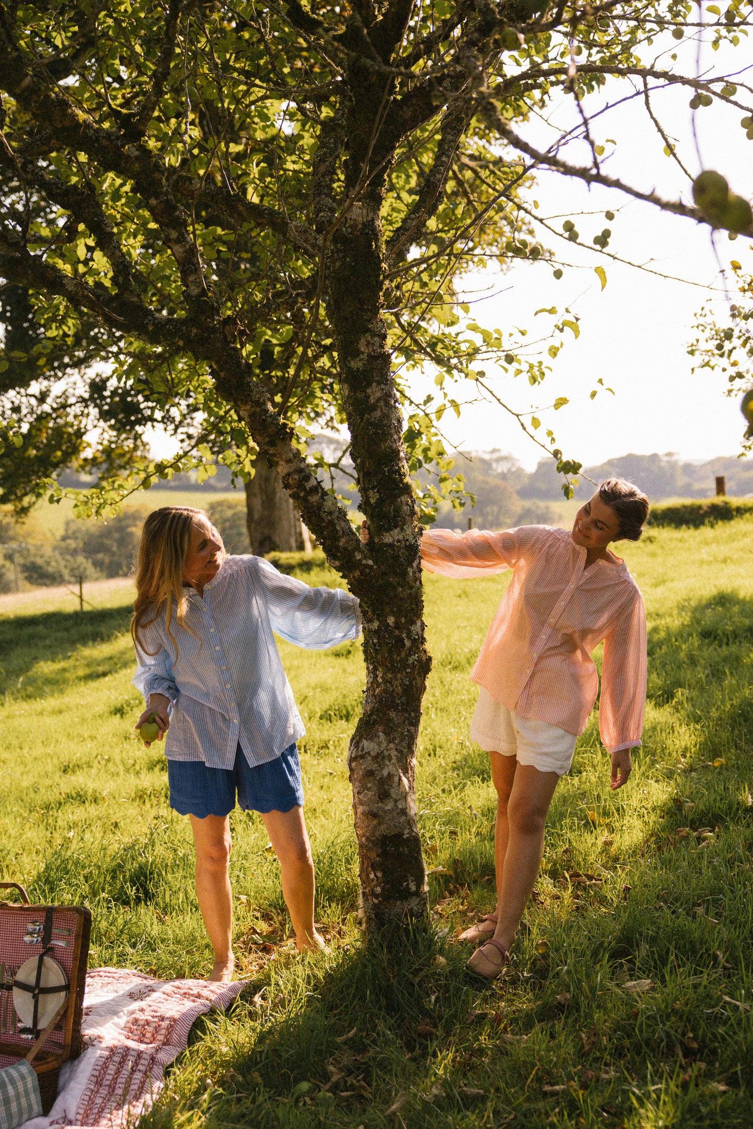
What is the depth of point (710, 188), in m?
0.89
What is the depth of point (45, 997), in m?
2.85
